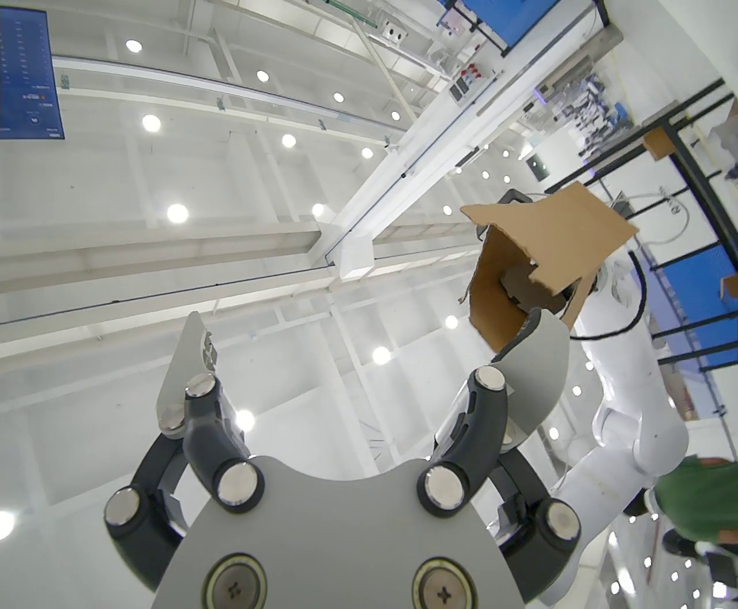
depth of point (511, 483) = 76 mm.
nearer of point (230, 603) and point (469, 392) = Point (230, 603).
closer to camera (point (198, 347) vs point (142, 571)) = Point (142, 571).
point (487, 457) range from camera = 64 mm.
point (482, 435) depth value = 68 mm.
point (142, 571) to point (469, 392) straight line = 88 mm.
